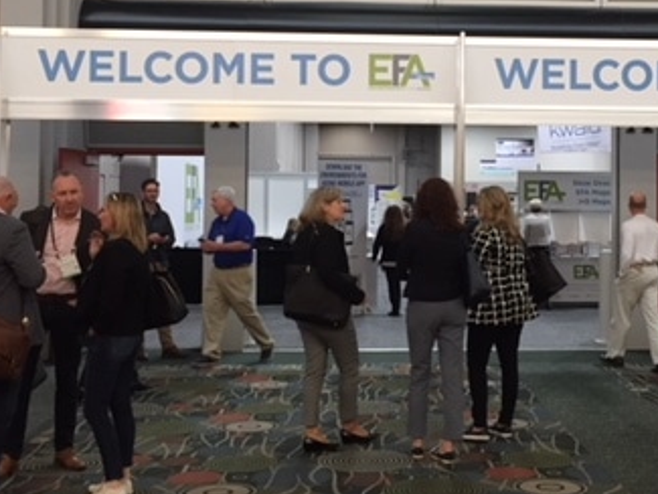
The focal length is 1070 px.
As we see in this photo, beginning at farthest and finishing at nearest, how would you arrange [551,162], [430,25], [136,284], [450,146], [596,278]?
[450,146]
[551,162]
[596,278]
[430,25]
[136,284]

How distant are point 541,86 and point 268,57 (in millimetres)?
1972

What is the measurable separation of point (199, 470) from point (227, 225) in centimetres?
389

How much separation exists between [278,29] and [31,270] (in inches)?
204

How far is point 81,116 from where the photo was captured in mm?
7703

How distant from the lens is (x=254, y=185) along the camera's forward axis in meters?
14.9

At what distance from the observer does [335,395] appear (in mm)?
7581

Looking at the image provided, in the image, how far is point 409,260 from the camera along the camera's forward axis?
568 centimetres

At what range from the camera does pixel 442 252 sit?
5.62 metres

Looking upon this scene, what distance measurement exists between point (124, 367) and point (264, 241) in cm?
882

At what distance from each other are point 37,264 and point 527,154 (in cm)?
1458

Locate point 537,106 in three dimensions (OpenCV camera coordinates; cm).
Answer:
(150, -101, 755)

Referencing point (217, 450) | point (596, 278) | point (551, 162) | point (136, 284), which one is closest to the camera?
point (136, 284)

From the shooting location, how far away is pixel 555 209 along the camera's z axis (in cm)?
1383

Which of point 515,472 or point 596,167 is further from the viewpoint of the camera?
point 596,167

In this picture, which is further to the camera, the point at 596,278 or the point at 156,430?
the point at 596,278

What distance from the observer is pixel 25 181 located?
923 cm

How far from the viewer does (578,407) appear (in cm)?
716

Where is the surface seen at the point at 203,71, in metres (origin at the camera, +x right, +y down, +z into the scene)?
(-0.88, -1.24, 7.59)

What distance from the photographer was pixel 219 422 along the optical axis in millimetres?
6872

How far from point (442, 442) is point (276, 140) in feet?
38.6

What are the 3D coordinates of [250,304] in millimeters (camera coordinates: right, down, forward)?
(-668, 488, 9316)
